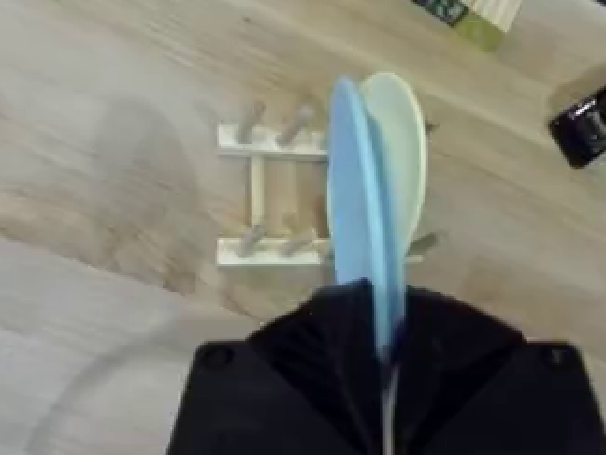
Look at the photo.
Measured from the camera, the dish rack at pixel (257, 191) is 41.5 cm away.
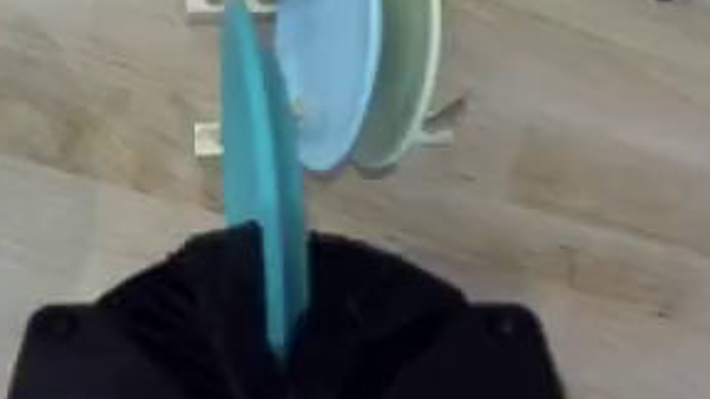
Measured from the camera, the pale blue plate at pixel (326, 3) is 37.5 cm away.
